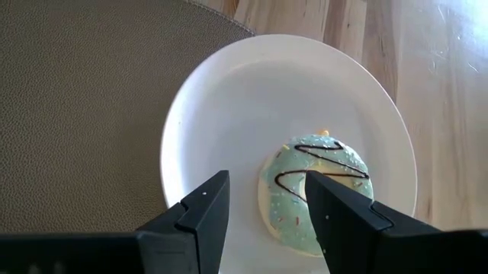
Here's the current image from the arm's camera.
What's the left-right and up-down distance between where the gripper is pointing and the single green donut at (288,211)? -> 14 mm to the right, 41 mm down.
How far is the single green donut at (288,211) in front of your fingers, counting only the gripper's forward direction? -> About 31 mm.
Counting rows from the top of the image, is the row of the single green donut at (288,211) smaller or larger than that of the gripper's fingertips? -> Larger.
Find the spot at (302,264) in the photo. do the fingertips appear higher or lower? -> Higher.
